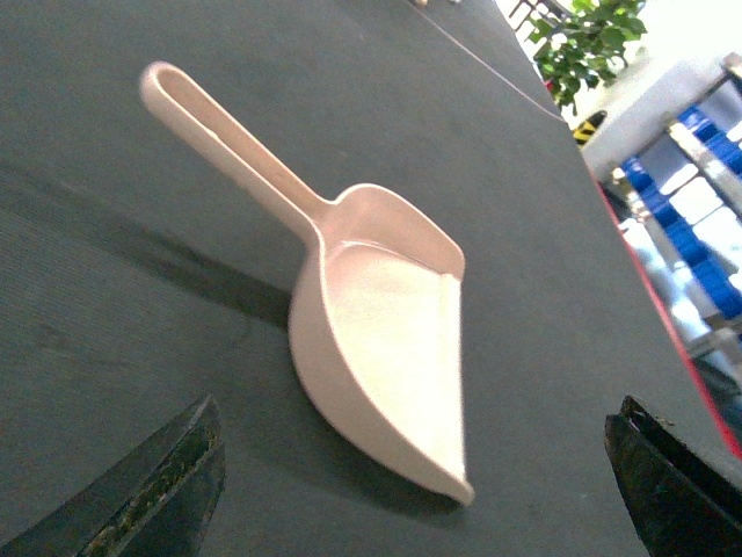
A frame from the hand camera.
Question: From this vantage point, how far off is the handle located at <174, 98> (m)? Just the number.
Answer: 0.252

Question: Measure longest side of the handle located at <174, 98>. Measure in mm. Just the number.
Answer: 124

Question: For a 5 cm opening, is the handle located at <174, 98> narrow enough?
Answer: yes

